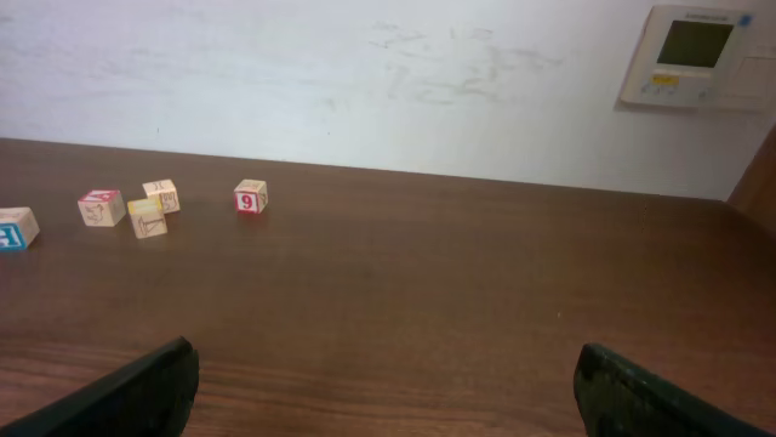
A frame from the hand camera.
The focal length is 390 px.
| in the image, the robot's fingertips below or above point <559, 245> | below |
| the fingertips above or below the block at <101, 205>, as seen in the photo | below |
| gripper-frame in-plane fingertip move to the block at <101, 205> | left: 11.9 in, down: 3.5 in |
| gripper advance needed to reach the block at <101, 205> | 12.1 in |
